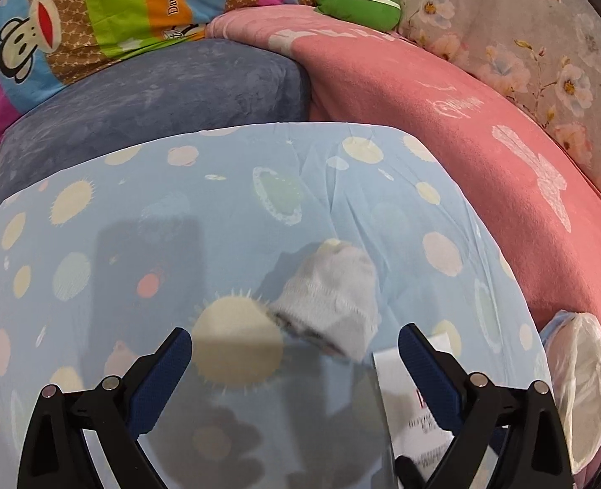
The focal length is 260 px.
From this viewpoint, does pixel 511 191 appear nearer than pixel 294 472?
No

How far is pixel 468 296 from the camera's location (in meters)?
0.197

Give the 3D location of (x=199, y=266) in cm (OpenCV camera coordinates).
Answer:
(-7.3, 1.6, 17.7)

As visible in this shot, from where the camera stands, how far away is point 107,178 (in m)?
0.213

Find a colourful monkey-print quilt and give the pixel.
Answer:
(61, 34)

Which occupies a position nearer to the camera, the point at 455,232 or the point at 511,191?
the point at 455,232

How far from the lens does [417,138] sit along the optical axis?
0.360m

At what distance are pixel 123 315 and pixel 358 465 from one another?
190 mm

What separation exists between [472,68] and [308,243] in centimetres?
102.7

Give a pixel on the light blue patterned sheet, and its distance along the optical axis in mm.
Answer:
[166, 239], 184 mm

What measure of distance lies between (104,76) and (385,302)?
754 millimetres

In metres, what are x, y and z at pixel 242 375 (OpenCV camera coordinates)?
(-0.036, 0.081, 0.142)

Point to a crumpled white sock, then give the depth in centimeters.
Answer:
(330, 303), 13.6 centimeters

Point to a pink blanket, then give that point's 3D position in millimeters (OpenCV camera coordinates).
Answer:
[438, 118], at (213, -195, 321)

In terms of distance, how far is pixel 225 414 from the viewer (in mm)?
127

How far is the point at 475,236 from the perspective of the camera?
0.242 metres

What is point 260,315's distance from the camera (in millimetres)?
165

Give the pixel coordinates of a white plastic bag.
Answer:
[581,382]

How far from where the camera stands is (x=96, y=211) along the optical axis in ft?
0.622

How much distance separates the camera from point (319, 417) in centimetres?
13.4

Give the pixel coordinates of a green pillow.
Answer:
(355, 0)

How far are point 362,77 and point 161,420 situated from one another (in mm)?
527
